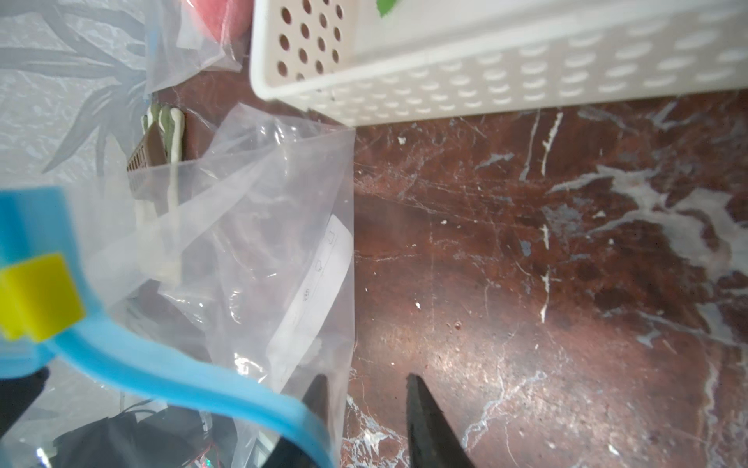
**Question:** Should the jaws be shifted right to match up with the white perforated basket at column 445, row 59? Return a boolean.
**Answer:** True

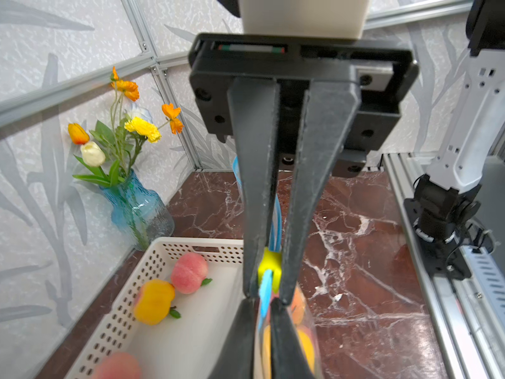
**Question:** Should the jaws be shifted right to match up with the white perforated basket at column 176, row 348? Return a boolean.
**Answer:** False

